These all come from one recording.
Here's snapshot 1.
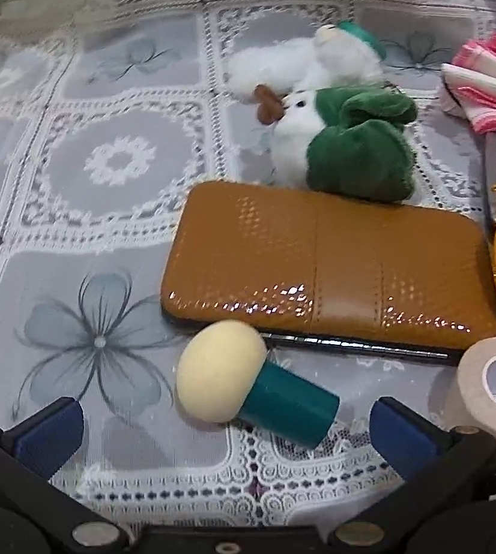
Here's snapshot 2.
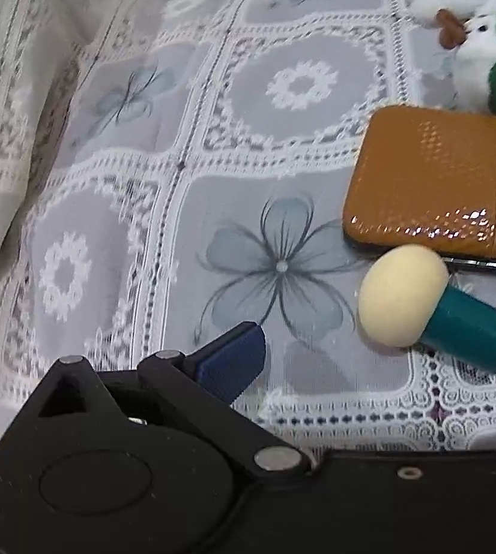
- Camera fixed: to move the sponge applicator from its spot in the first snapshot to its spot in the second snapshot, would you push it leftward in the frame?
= no
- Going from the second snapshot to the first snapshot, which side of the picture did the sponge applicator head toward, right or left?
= left
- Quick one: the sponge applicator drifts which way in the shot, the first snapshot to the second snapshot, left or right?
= right
